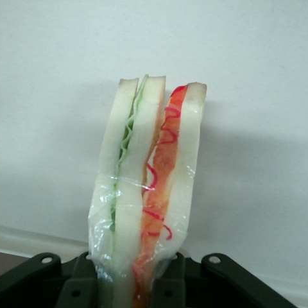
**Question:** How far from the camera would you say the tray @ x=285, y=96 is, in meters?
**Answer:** approximately 0.182 m

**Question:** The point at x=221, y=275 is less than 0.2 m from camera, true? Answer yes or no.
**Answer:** yes

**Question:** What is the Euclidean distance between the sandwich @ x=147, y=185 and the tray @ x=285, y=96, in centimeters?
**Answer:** approximately 13.6 cm

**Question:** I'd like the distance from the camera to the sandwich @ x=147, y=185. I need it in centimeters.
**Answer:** approximately 10.9 cm

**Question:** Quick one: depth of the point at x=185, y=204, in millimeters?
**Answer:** approximately 107 mm

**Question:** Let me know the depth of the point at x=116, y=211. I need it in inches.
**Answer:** approximately 4.2 in

